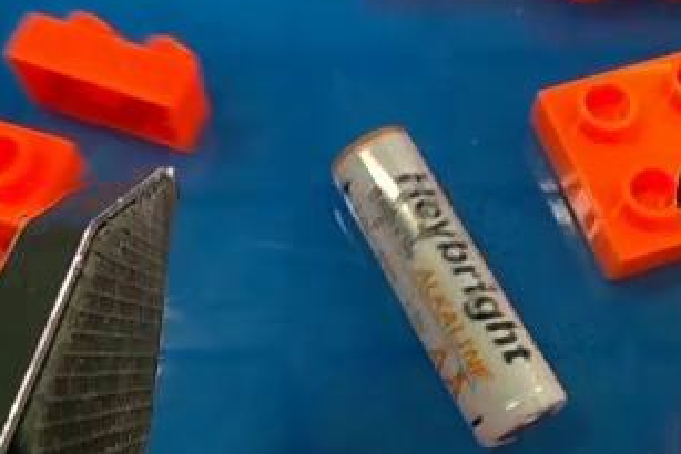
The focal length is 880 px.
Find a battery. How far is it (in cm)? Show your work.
Position in the image: (449, 315)
Edge pixels: (357, 143), (526, 424)
Size in pixels = sqrt((526 - 357)^2 + (424 - 143)^2) = 328 px
Real size: about 5.0 cm
Distance = focal length * real size / size in pixels = 880 * 5.0 / 328 = 13.4 cm
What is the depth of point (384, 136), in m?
0.144
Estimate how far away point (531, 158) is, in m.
0.150
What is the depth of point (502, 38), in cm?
16.1
